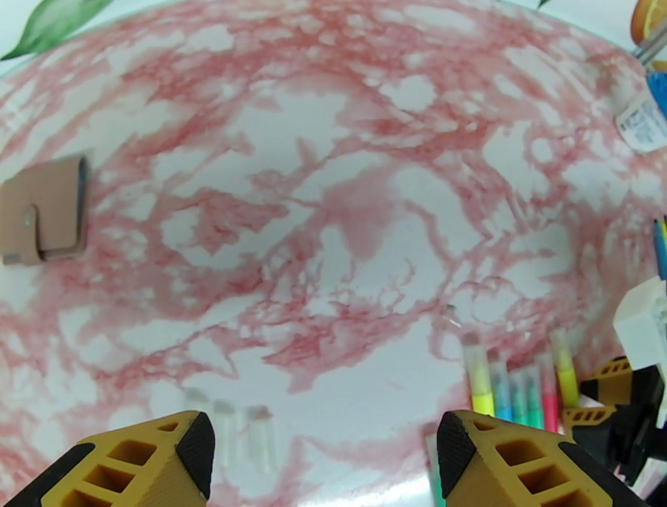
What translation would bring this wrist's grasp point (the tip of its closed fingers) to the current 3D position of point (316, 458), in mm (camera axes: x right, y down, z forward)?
(-9, 83, 115)

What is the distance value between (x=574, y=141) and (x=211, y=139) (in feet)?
1.14

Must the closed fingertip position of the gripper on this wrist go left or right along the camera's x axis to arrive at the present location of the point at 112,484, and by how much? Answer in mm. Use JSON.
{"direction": "left", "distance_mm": 53}

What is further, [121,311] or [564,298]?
[564,298]

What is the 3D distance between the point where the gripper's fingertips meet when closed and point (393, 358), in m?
0.14

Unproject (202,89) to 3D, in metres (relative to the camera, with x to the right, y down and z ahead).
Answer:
(-0.100, -0.135, 0.249)

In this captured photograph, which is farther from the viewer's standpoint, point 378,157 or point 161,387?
point 378,157

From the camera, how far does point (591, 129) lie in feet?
0.95

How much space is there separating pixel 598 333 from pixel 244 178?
1.083 ft

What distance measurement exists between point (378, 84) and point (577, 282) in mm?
242

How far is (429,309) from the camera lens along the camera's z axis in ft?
0.76

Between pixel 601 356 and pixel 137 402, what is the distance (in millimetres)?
387

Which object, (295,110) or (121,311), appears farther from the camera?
(295,110)

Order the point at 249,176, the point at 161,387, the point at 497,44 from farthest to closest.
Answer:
the point at 497,44
the point at 249,176
the point at 161,387

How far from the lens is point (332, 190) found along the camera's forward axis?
24.2 cm

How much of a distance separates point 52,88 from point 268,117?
0.814ft

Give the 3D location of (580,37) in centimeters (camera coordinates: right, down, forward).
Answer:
(38.9, -33.5, 33.4)

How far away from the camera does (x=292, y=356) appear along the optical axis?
217mm

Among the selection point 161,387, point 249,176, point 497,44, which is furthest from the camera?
point 497,44

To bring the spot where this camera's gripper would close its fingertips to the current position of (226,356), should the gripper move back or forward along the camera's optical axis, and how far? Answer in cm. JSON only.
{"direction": "forward", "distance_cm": 12.3}

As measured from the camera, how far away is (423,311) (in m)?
0.23

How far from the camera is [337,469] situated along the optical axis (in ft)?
0.67

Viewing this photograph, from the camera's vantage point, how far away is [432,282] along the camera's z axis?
0.773ft

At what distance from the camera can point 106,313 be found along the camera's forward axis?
21.0cm

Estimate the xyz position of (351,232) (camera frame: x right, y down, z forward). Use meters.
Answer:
(0.017, -0.017, 0.237)

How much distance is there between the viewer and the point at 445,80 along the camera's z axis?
27.3cm

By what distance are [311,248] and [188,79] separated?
7.02 inches
